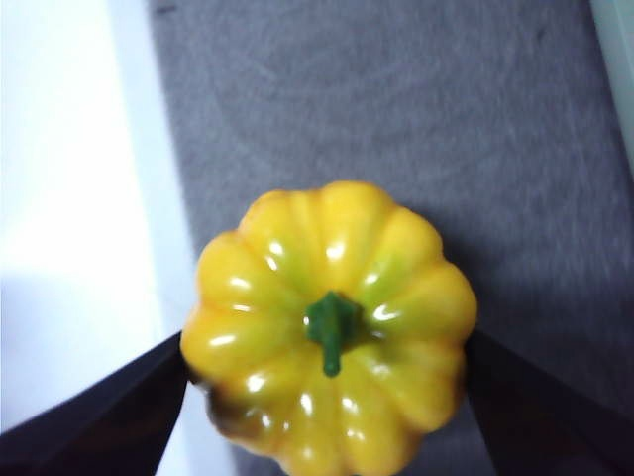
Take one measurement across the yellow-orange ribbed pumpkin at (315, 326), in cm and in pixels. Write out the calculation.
Actual size ≈ 6.7 cm
Endpoints: (197, 306), (462, 351)
Size in pixels = √((462 − 197)² + (351 − 306)²) = 269 px
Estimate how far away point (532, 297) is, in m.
0.154
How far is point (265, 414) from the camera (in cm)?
10.4
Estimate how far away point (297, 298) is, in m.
0.108
